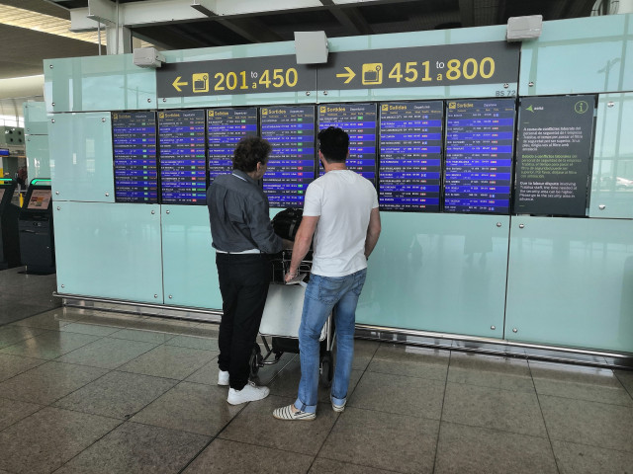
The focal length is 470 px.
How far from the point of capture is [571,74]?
3.45 metres

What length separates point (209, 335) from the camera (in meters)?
4.26

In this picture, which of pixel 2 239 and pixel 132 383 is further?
pixel 2 239

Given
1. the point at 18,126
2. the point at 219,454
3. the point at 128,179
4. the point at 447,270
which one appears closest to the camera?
the point at 219,454

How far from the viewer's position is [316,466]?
2309 millimetres

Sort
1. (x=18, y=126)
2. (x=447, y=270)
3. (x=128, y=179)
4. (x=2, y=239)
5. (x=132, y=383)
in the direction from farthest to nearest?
1. (x=18, y=126)
2. (x=2, y=239)
3. (x=128, y=179)
4. (x=447, y=270)
5. (x=132, y=383)

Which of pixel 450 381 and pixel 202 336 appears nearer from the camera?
pixel 450 381

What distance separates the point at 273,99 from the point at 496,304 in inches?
100.0

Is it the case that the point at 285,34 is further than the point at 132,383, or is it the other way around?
the point at 285,34

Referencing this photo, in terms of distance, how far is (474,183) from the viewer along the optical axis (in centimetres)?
373

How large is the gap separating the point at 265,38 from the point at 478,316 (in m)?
5.62

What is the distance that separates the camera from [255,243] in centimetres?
281

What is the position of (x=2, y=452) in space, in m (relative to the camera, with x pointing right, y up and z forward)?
(-1.59, -1.09, 2.39)

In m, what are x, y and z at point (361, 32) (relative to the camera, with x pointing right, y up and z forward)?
(0.67, 3.06, 7.06)

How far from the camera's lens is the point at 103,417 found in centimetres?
278

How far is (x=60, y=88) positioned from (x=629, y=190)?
5.18 meters

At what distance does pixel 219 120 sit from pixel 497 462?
3450 mm

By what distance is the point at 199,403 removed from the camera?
297cm

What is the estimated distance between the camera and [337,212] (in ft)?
8.34

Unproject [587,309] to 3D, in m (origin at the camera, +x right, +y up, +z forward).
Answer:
(2.04, -0.55, 3.58)

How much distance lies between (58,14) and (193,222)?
261 inches

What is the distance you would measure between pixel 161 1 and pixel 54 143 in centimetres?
189

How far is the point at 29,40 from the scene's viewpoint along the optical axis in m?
11.2
